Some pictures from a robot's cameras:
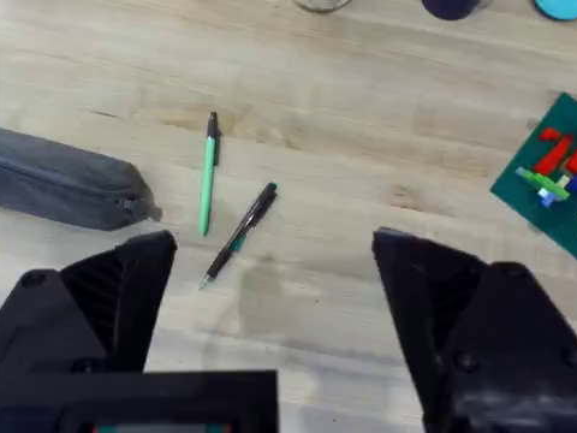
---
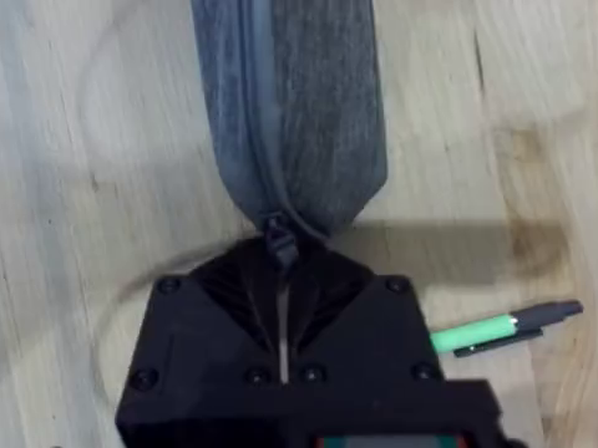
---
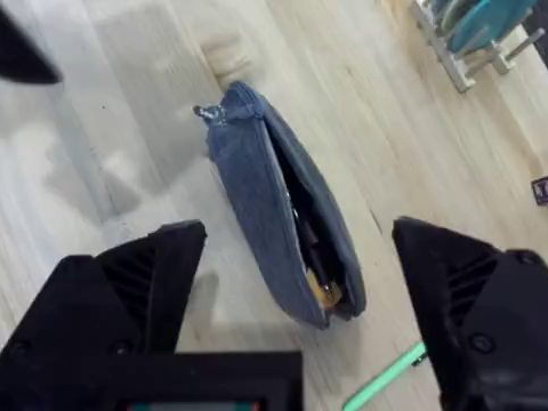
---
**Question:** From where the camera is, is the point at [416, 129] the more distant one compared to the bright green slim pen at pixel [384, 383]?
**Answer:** yep

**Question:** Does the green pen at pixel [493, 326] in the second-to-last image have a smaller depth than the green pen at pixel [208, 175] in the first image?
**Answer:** yep

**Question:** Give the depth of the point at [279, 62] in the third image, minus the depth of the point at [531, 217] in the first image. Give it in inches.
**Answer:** -2.8 inches

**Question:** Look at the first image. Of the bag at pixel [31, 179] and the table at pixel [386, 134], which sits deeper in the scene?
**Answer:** the table

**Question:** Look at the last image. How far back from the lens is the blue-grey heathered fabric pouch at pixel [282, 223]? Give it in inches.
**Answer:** 13.6 inches

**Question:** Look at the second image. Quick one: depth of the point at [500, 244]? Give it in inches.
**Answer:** 9.3 inches

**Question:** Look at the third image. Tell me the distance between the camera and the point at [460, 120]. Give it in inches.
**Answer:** 19.0 inches

